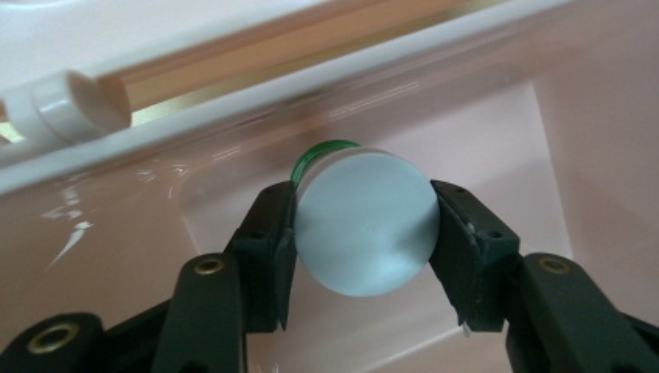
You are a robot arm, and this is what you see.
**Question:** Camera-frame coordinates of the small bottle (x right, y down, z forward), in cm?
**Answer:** (0.9, 1.0, 8.3)

